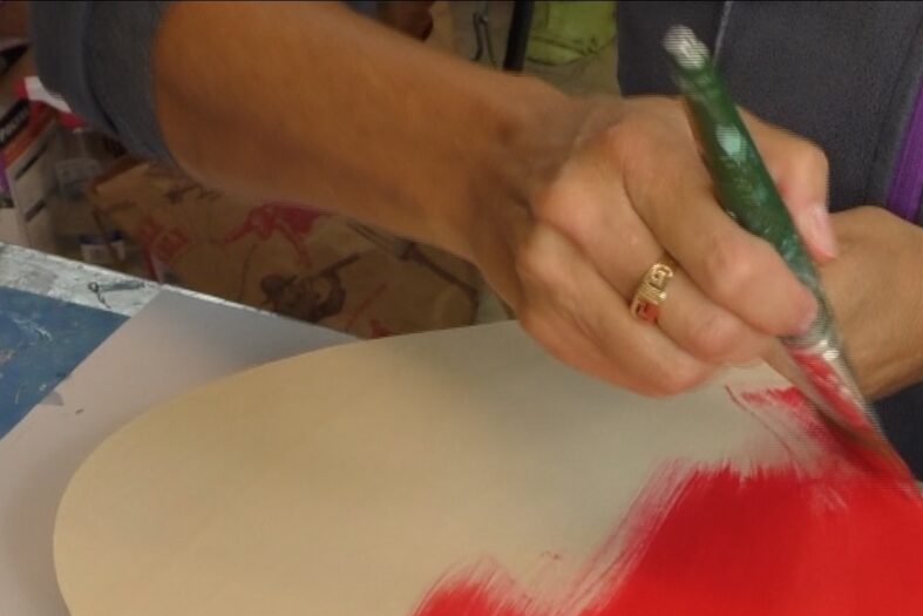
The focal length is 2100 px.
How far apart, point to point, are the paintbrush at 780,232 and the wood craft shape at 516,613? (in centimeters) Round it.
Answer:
15 centimetres
